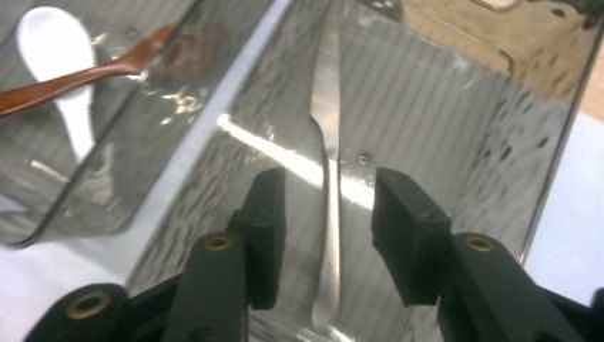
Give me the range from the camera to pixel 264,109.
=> 201 millimetres.
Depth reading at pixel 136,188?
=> 188 millimetres.
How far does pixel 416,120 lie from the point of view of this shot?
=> 225 millimetres.
